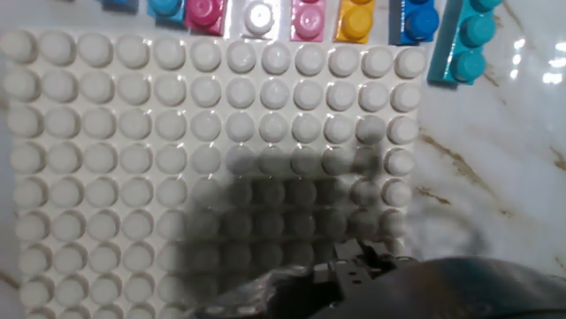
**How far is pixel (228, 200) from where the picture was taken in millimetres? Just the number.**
392

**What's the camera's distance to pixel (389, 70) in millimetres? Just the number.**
379

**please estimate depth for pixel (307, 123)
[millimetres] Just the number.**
383

